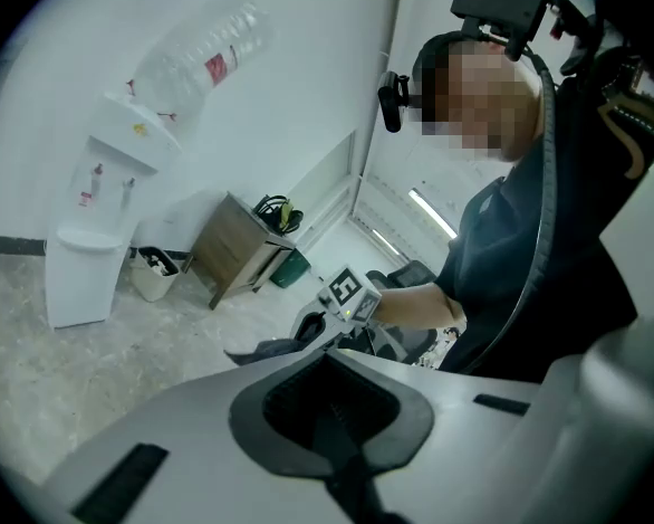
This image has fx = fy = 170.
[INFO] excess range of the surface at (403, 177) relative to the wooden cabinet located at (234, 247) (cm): 174
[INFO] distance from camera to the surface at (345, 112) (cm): 151
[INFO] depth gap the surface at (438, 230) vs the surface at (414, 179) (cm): 72
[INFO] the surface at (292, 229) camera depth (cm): 146
